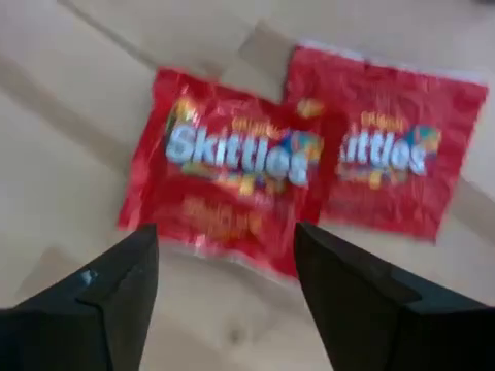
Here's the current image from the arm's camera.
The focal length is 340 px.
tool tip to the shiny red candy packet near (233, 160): 4.1 cm.
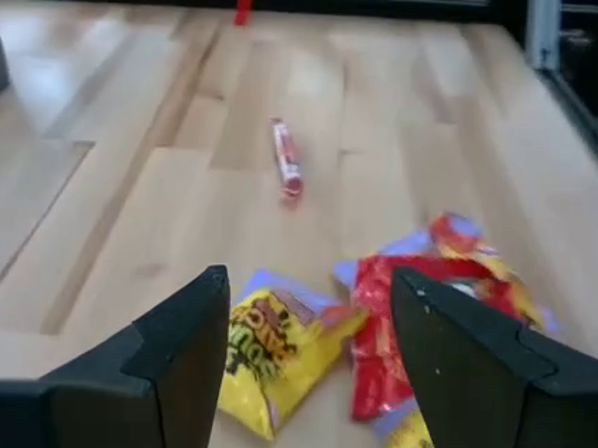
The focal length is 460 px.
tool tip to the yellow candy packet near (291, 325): 9.8 cm.
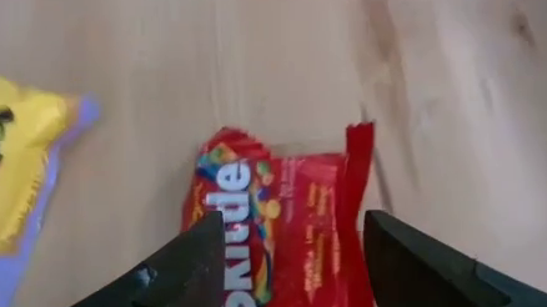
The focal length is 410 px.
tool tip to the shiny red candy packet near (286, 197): 2.1 cm.
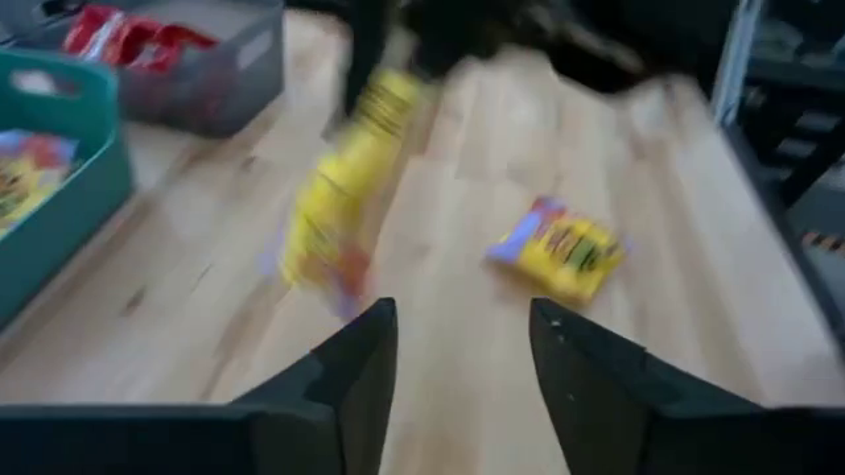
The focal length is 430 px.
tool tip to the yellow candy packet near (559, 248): 20.0 cm.
